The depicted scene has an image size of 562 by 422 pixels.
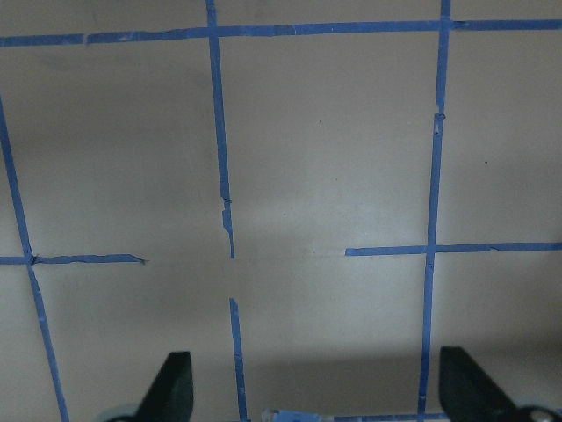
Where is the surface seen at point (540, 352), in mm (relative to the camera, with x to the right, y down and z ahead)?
(330, 182, 520)

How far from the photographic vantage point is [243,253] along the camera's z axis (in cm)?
48.1

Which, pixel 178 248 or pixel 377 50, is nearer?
pixel 377 50

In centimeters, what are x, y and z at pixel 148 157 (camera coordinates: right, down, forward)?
(-14.8, -5.9, 45.1)

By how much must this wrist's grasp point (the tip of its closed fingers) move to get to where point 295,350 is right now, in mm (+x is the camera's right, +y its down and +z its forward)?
(4, 118, 356)

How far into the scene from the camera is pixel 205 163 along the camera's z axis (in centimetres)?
45.3

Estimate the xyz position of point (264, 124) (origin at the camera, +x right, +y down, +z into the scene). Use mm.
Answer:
(-20, -94, 443)

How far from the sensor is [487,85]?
43.4 cm

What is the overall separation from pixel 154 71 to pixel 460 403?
0.41 meters

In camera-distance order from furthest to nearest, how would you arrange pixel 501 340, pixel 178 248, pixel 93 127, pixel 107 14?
pixel 501 340 → pixel 178 248 → pixel 93 127 → pixel 107 14

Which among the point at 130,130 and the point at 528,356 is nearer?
the point at 130,130

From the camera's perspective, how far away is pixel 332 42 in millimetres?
422

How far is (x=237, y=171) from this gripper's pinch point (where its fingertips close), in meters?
0.32

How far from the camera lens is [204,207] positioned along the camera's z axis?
0.47 m

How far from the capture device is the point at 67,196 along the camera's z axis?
0.46 metres

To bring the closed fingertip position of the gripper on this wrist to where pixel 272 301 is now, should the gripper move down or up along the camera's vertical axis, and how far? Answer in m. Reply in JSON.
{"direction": "down", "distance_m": 0.052}

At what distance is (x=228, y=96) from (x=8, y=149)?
9.88 inches

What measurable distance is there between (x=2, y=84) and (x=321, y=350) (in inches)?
18.62

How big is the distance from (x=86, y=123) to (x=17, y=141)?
0.08 m

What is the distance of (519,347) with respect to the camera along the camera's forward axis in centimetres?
51.8

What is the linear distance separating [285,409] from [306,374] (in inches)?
2.36

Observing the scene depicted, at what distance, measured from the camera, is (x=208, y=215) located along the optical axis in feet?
1.54

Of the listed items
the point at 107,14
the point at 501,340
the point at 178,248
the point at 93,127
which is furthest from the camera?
the point at 501,340

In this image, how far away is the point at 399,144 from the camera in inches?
17.71

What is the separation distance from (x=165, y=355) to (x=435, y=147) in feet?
1.35

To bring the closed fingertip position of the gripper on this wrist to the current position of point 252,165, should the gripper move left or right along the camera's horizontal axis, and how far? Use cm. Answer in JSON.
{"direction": "left", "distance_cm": 4.5}

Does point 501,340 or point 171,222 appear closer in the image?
point 171,222
